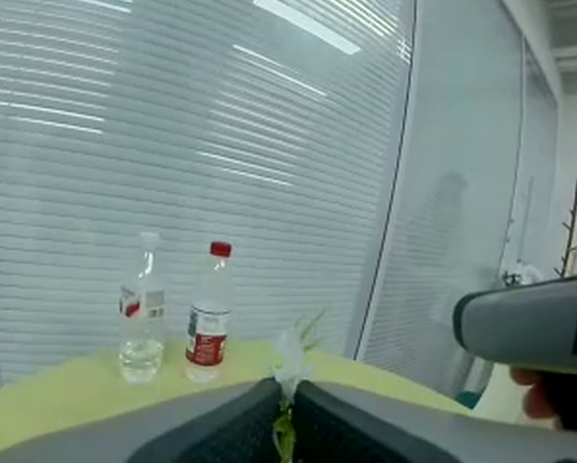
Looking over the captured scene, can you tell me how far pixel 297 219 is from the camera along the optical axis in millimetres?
691

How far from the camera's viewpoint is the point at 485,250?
49.58 inches

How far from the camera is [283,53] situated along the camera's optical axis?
601mm

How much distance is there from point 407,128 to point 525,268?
142.9 cm

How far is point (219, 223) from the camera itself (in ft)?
1.951

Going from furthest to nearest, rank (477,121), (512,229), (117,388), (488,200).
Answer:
(512,229) > (488,200) > (477,121) > (117,388)

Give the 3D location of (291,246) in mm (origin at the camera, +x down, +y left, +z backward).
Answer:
(37, -7, -696)

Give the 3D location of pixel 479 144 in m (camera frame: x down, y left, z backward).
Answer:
(-0.370, -0.806, -1.089)

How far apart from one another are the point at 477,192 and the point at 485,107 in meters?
0.382

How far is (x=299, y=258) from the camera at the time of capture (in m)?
0.712

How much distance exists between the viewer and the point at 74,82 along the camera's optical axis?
1.327ft

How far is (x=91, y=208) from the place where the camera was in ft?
1.509

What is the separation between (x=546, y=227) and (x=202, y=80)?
104.82 inches

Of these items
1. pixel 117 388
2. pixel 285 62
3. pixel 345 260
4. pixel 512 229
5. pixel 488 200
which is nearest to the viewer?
pixel 117 388

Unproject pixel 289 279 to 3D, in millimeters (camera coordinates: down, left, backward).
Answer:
(119, -2, -708)

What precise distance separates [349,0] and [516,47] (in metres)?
1.363

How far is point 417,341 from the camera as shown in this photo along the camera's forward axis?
105.1 cm

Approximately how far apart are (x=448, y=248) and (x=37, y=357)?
1.282m

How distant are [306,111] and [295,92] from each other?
0.052 m

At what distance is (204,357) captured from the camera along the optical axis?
426mm

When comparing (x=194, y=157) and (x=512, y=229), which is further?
(x=512, y=229)

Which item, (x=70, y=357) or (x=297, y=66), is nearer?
(x=70, y=357)
